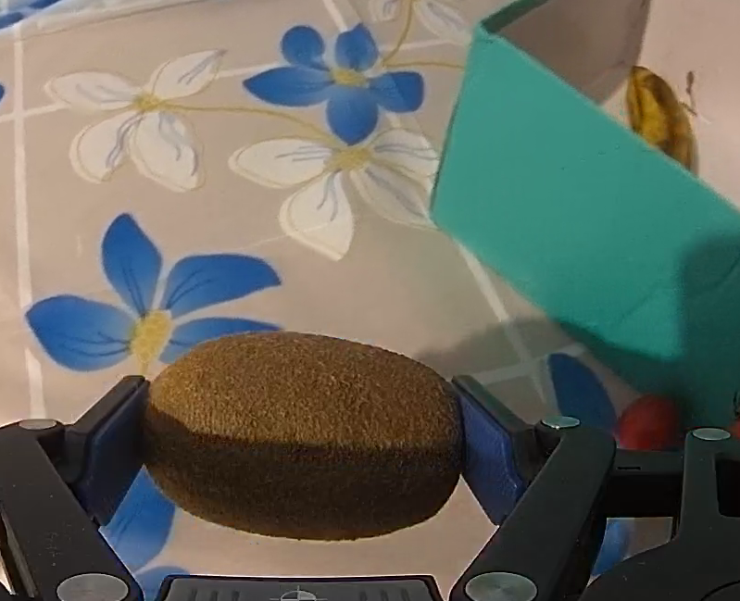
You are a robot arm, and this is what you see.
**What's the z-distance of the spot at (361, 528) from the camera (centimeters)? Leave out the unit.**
12.9

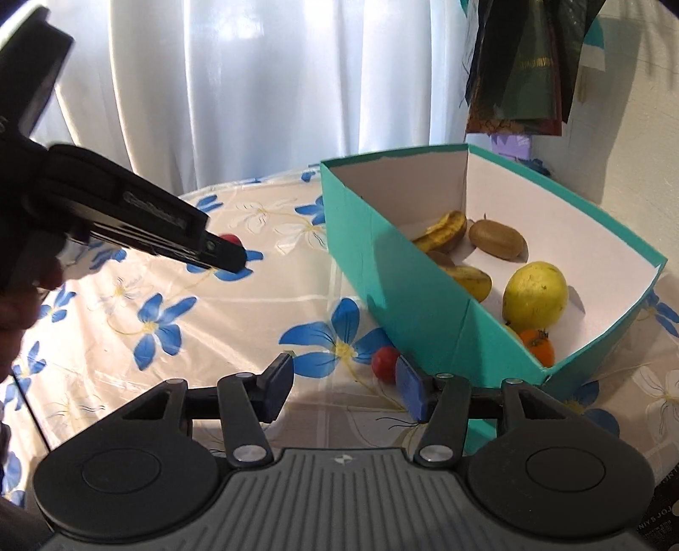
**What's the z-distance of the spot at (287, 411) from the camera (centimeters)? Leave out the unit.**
22.2

